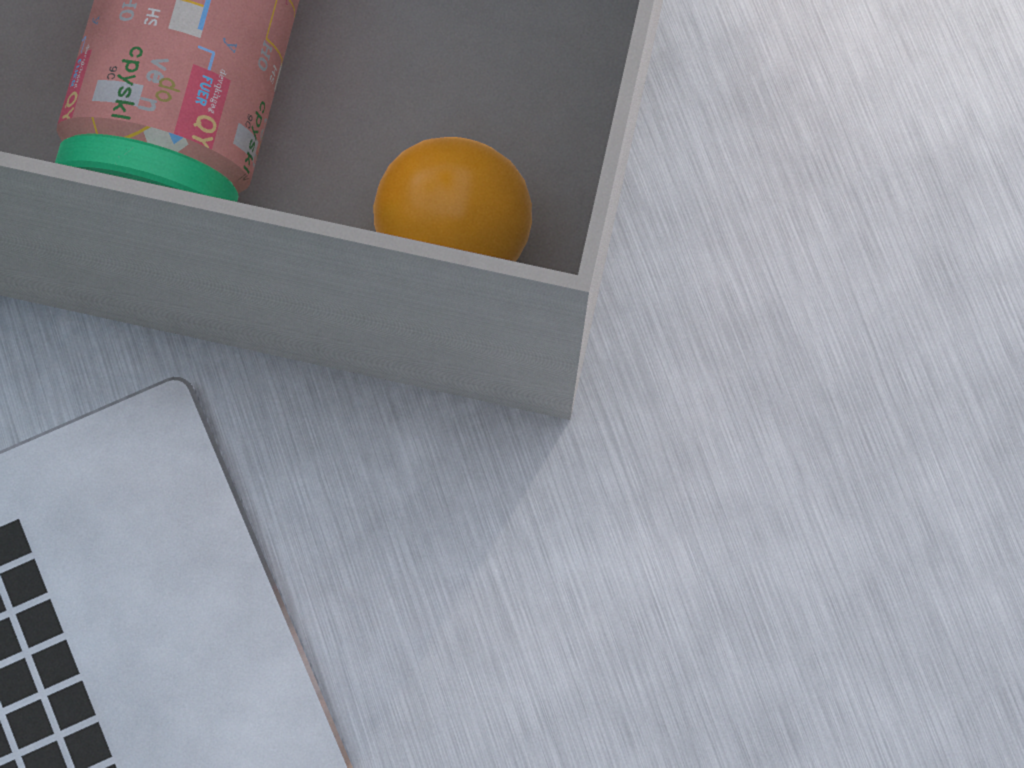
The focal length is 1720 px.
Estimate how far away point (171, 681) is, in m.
0.733
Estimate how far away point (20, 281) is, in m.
0.740
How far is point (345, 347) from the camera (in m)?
0.723
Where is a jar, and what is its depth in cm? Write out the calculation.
Location: (175, 91)
Opposite edges: (76, 60), (271, 102)
Size in the image = sqrt((271 - 76)^2 + (102 - 60)^2) = 199 px
Real size: about 8.4 cm
Distance from the camera = focal length * real size / size in the image = 1720 * 8.4 / 199 = 72.6 cm
